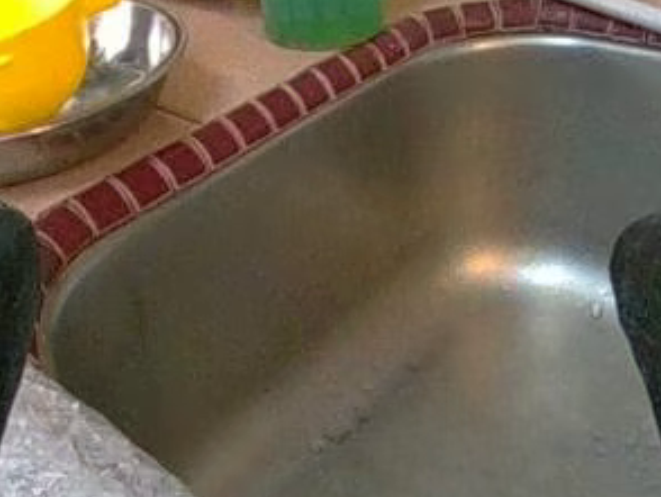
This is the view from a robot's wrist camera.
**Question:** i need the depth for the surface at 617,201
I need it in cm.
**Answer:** Roughly 46.6 cm.

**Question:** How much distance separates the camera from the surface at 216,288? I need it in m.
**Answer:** I'd say 0.381 m.

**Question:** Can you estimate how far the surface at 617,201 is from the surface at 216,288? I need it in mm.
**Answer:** The distance is about 214 mm.

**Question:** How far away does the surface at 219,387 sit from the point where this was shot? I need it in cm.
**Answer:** I'd say 40.1 cm.

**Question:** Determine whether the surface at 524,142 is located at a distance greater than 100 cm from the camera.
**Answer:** nope

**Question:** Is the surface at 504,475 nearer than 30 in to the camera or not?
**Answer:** yep

